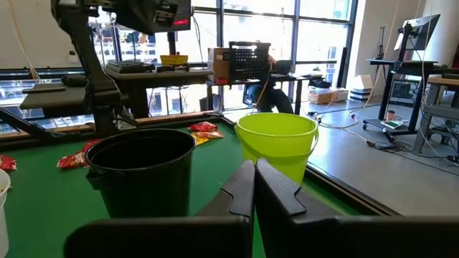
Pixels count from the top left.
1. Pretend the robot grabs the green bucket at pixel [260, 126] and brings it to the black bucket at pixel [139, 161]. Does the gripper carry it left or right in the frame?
left
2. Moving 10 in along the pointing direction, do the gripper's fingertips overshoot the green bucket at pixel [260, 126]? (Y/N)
N
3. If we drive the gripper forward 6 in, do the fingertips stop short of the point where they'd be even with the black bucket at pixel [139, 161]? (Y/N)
Y
